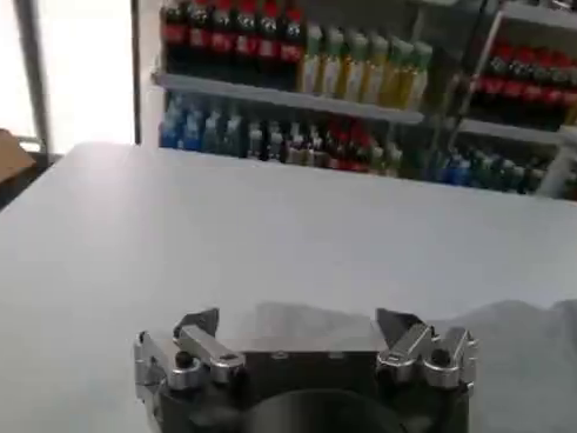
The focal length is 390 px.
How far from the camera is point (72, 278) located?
30.2 centimetres

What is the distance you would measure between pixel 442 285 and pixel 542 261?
16.5 centimetres

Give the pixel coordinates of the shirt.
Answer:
(558,352)

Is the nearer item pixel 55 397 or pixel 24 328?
pixel 55 397

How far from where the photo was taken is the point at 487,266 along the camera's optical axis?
425mm

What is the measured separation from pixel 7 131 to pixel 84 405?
6.514 feet

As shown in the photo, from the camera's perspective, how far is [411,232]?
0.464 meters

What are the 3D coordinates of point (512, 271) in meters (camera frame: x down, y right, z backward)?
(0.060, 0.245, -0.427)

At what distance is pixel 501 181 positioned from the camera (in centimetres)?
146.8

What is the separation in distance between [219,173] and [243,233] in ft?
0.460

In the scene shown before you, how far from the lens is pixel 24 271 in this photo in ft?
0.980

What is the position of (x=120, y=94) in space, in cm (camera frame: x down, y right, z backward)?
(-57.7, -79.9, -181.6)

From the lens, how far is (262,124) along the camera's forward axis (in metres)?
1.425

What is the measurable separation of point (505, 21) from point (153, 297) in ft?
5.525

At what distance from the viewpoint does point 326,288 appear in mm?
347

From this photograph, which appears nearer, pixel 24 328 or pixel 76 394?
pixel 76 394

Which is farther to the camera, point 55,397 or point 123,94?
point 123,94

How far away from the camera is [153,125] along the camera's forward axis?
4.951ft
